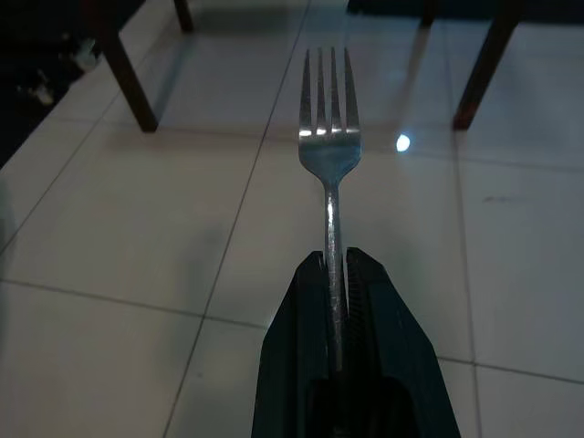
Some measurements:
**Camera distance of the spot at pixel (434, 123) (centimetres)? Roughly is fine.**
Roughly 107 cm from the viewpoint.

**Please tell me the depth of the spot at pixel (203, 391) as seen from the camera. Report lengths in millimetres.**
It's roughly 711 mm from the lens.

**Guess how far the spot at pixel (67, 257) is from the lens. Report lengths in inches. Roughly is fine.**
Approximately 35 in.

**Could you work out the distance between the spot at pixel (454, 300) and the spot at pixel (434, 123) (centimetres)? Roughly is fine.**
Roughly 54 cm.

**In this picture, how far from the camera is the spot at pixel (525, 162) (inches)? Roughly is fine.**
38 in, roughly.

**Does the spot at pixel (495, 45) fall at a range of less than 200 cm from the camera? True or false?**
true

